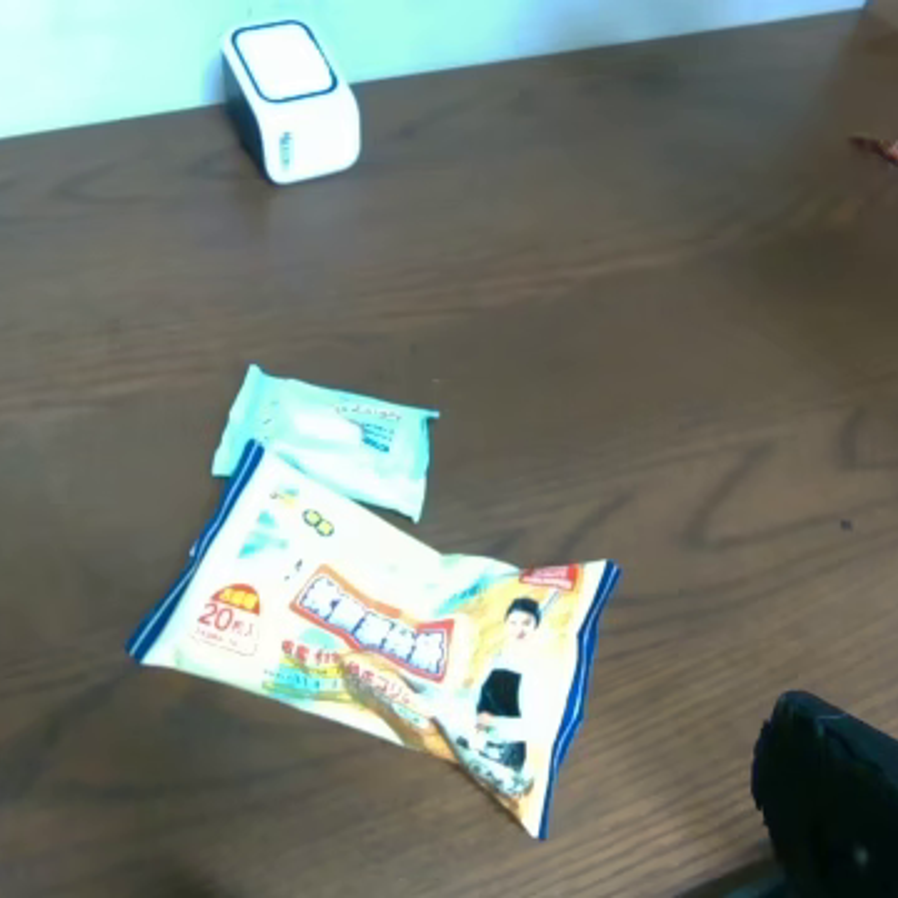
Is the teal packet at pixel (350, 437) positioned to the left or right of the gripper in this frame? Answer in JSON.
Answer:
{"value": "left"}
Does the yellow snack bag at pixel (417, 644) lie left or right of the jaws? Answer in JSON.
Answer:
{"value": "right"}
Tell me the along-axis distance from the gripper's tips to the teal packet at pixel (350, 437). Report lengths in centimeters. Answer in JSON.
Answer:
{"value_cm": 39}
